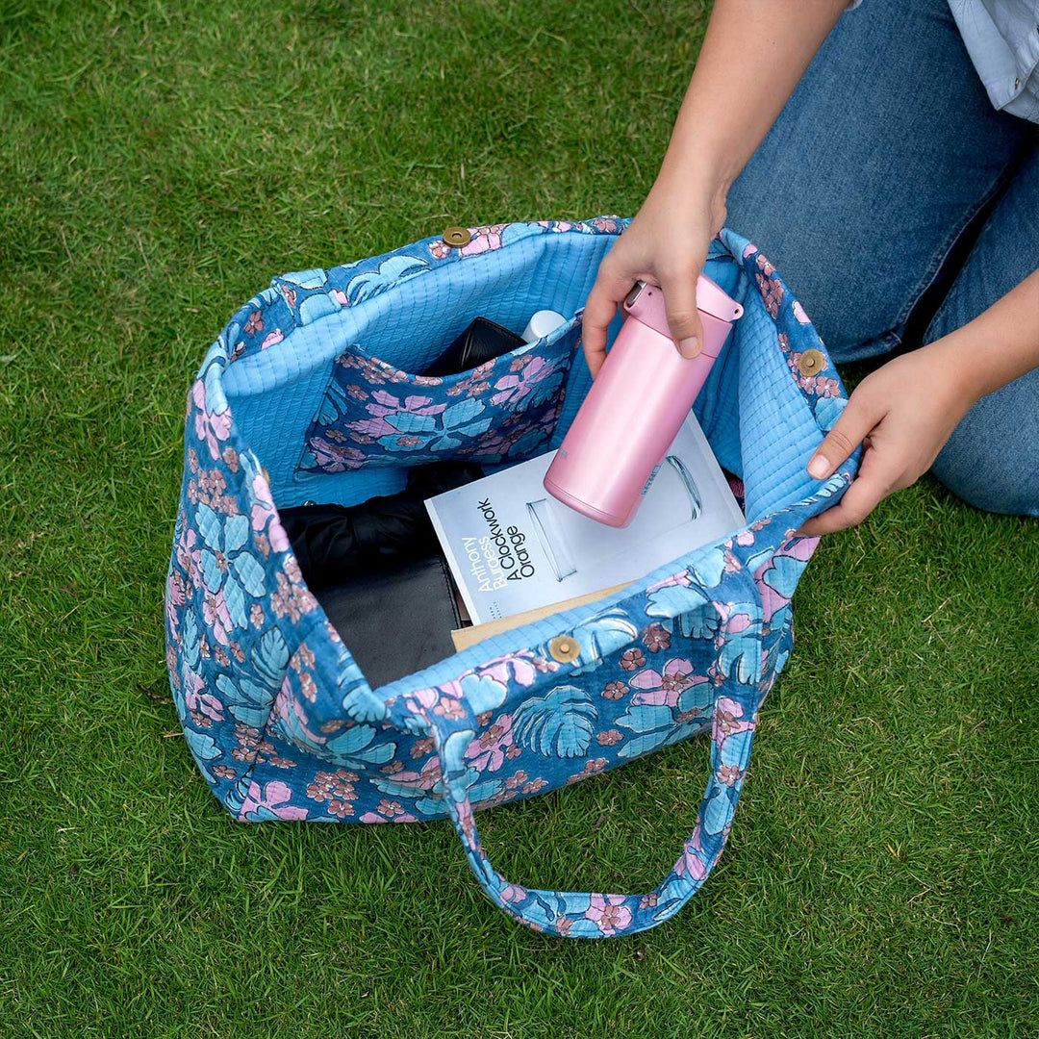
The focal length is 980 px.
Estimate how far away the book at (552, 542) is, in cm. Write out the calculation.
Edge pixels: (449, 570), (720, 468)
True size ~ 32.3 cm
Size in the image = sqrt((720 - 449)**2 + (570 - 468)**2) = 290 px
Distance = focal length * true size / size in the image = 980 * 32.3 / 290 = 109.2 cm
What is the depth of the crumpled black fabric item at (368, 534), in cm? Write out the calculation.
Edge pixels: (286, 536), (482, 474)
True size ~ 23.0 cm
Size in the image = sqrt((482 - 286)**2 + (536 - 474)**2) = 206 px
Distance = focal length * true size / size in the image = 980 * 23.0 / 206 = 109.4 cm
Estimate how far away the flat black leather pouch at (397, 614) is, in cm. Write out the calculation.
Edge pixels: (329, 620), (451, 581)
True size ~ 14.0 cm
Size in the image = sqrt((451 - 329)**2 + (620 - 581)**2) = 128 px
Distance = focal length * true size / size in the image = 980 * 14.0 / 128 = 107.2 cm
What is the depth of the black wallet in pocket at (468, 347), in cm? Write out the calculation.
Edge pixels: (423, 375), (513, 332)
True size ~ 10.5 cm
Size in the image = sqrt((513 - 423)**2 + (375 - 332)**2) = 100 px
Distance = focal length * true size / size in the image = 980 * 10.5 / 100 = 102.9 cm
